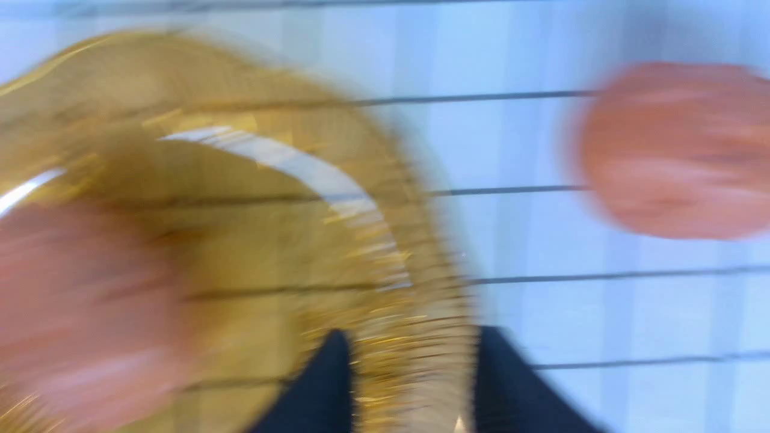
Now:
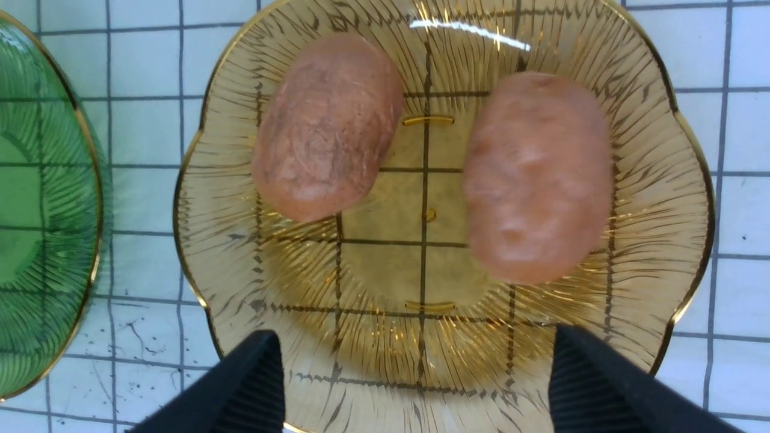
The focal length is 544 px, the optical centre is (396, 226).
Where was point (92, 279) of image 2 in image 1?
out of view
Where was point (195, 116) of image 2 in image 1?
out of view
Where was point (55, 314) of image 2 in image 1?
out of view
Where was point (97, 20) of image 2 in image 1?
out of view
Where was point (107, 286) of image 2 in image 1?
out of view
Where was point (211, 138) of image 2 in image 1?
out of view
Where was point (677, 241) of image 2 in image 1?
hidden
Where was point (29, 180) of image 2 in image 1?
out of view
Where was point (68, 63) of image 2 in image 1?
out of view
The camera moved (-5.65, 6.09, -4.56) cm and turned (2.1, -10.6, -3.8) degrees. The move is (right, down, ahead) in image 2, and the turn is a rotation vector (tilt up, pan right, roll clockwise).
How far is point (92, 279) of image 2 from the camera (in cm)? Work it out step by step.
Match in image 1: out of view, so can't triangulate
Estimated depth ≈ 30.2 cm
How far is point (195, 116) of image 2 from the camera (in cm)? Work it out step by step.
Match in image 1: out of view, so can't triangulate
Estimated depth ≈ 32.6 cm
